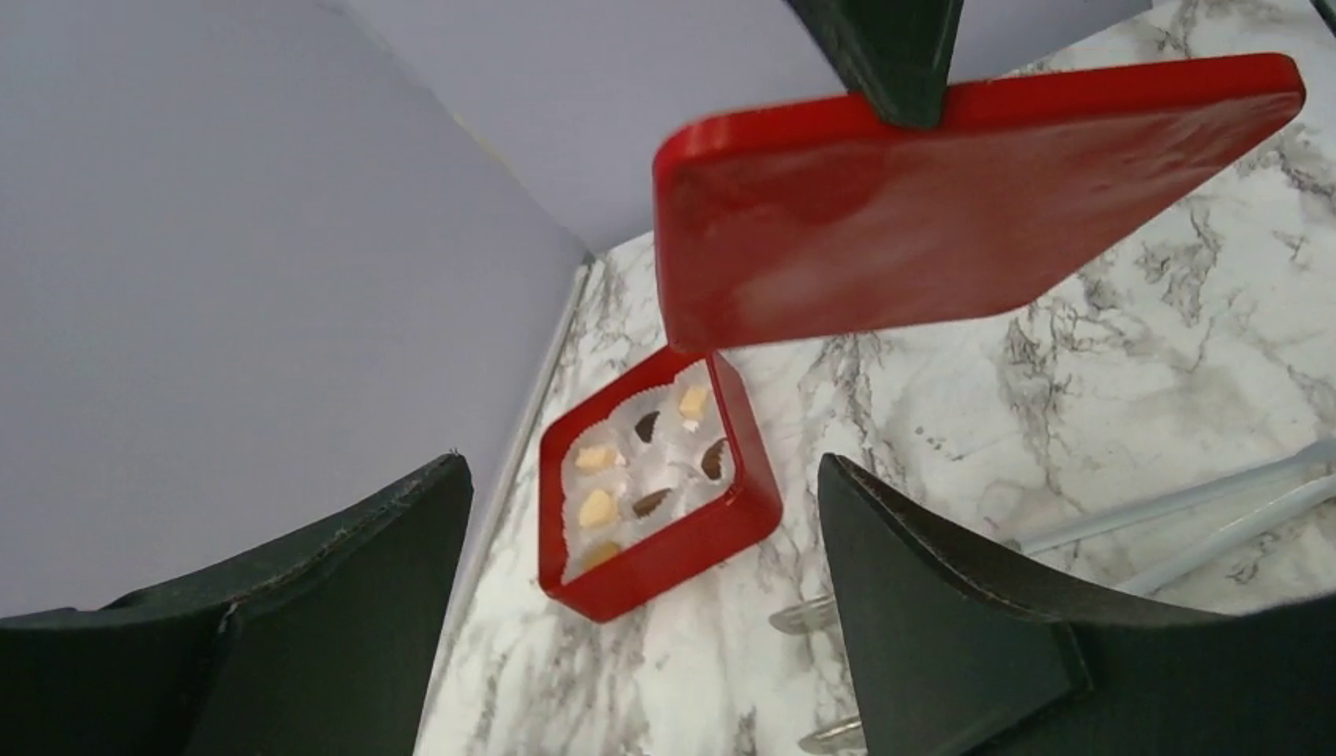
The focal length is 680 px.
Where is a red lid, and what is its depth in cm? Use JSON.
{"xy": [846, 224], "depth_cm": 21.5}
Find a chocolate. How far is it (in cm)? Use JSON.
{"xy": [711, 460], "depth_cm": 53.7}
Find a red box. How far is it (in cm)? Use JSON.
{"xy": [734, 520], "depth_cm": 46.5}
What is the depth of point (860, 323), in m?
0.289
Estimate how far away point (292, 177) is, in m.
0.637
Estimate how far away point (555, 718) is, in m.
0.504
